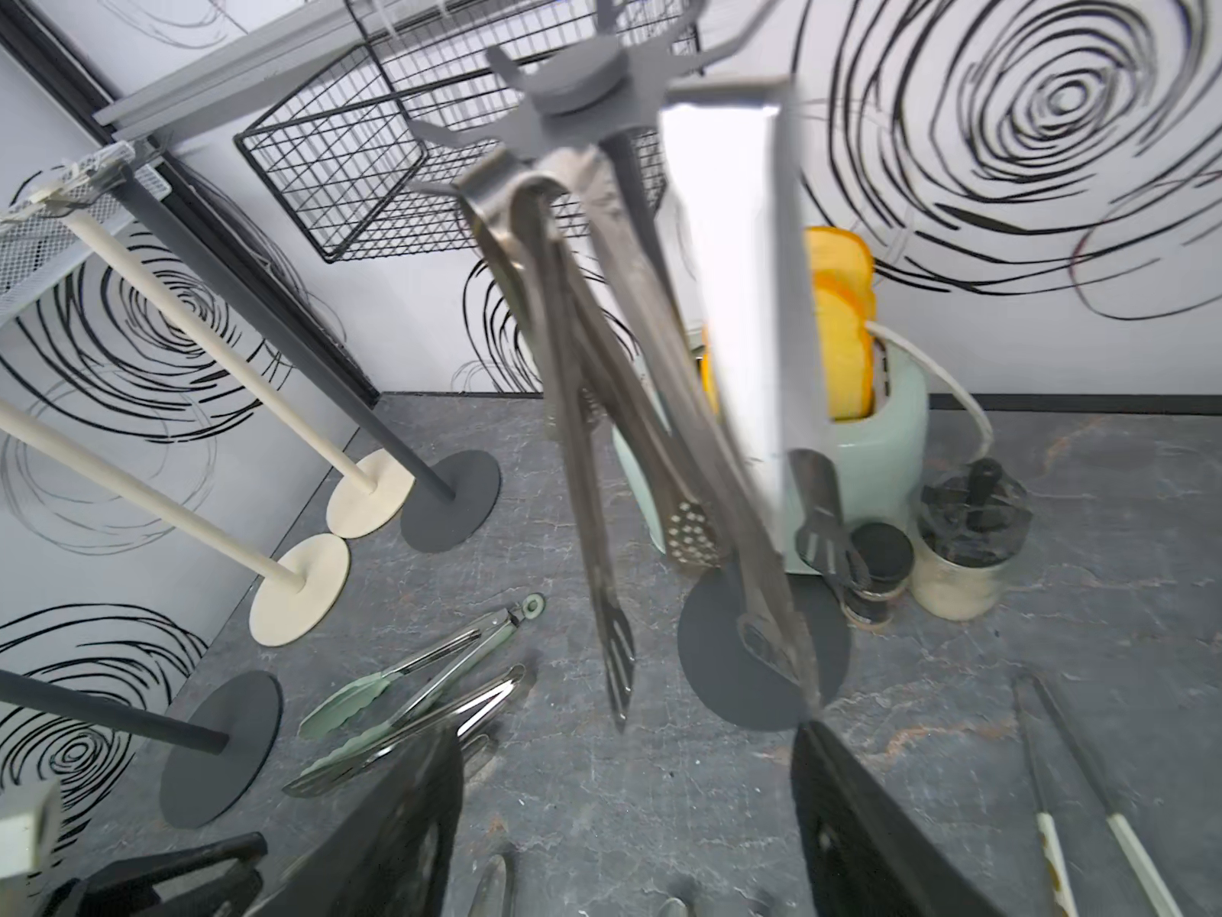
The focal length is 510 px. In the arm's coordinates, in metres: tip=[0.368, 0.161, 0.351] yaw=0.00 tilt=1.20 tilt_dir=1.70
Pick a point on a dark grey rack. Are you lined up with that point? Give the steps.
Dark grey rack: pixel (582, 79)
Spot straight below the gripper: (791, 882)
Error right in the image ≈ 0.011 m, ignoring height (the point only appears left of the landing spot because of the viewpoint)
Error up in the image ≈ 0.122 m
Image right, in the arm's axes = (cos(yaw), sin(yaw)) = (cos(0.00), sin(0.00)) = (1.000, 0.000)
Image up, in the arm's axes = (-sin(yaw), cos(yaw)) = (0.000, 1.000)
Move = error right × image right + error up × image up = 0.011 × (1.000, 0.000) + 0.122 × (0.000, 1.000) = (0.011, 0.122) m
Goal = tip + move = (0.368, 0.161) + (0.011, 0.122) = (0.379, 0.283) m
Distance to move = √(0.011² + 0.122²) = 0.122 m
Lined up (within 0.02 m)? 0.122 ≥ 0.02, so no
